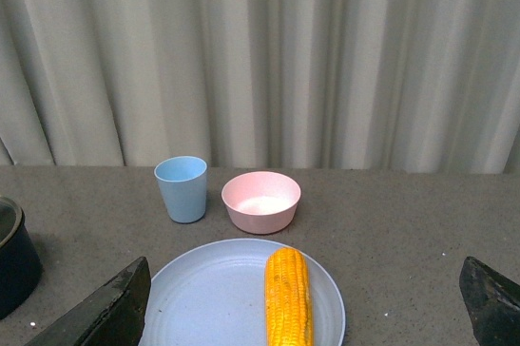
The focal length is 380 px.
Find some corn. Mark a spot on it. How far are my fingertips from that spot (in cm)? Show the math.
Where the fingertips would meet: at (296, 266), depth ≈ 10.0 cm
Corn: at (286, 277), depth ≈ 41.1 cm
Forward = object depth - fingertip depth = 41.1 - 10.0 = 31.1 cm
Right of the fingertips ≈ 1.4 cm
Down from the fingertips ≈ 8.1 cm
Distance = √(forward² + right² + down²) = √(31.1² + 1.4² + 8.1²) = 32.2 cm
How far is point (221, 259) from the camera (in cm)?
48.6
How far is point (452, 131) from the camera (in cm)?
69.8
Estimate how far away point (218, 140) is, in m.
0.741
